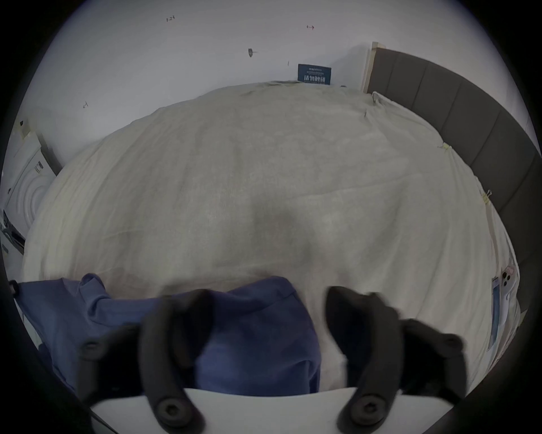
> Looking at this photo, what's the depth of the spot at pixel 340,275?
122 mm.
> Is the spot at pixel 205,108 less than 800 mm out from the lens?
Yes.
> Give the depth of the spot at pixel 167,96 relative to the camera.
523 mm.
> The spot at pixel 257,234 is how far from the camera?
146 mm.
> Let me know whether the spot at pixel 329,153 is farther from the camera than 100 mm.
Yes.
